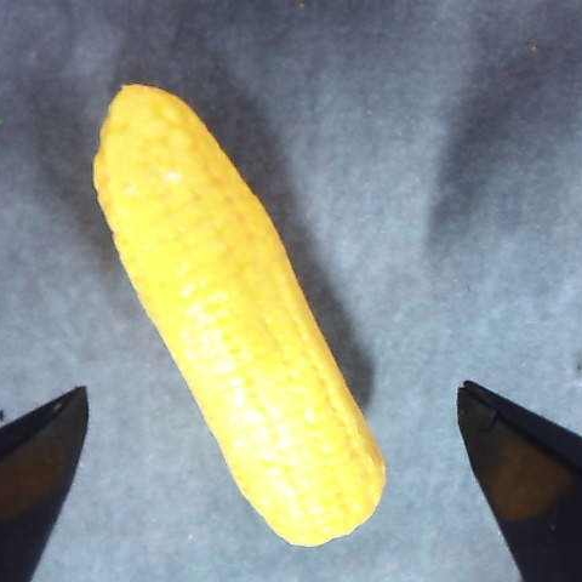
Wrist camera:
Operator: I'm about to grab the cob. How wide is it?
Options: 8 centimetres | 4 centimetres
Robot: 4 centimetres
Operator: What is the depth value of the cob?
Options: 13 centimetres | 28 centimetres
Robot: 13 centimetres
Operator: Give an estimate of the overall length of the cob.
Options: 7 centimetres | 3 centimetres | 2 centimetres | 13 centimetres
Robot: 13 centimetres
